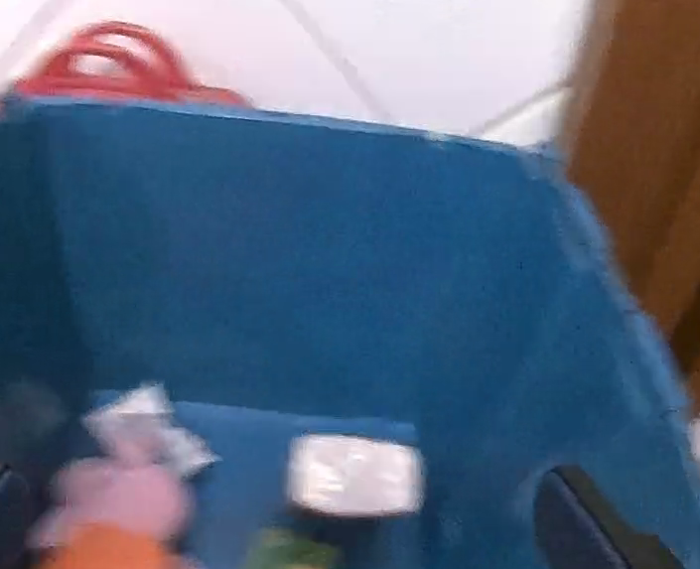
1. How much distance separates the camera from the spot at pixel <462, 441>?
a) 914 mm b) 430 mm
b
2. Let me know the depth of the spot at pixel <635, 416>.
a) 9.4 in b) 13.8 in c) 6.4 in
a
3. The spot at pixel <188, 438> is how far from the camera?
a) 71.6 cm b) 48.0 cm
b
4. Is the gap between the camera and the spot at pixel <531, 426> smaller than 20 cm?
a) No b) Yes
a
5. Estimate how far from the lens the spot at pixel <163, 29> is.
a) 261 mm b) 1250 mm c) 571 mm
c
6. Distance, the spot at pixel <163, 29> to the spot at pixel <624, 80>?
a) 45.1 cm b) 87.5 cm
a
